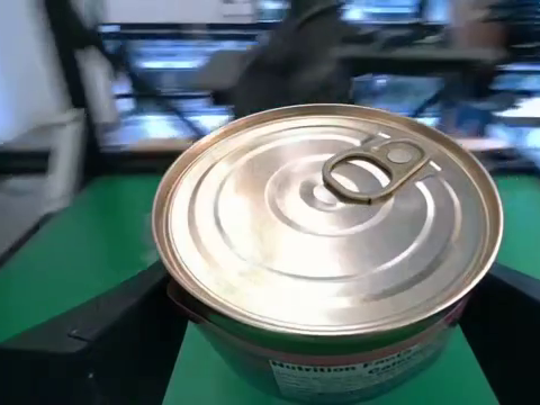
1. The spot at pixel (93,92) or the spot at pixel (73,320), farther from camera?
The spot at pixel (93,92).
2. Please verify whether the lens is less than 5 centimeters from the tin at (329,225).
No.
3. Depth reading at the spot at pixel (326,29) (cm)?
32.1 centimeters.
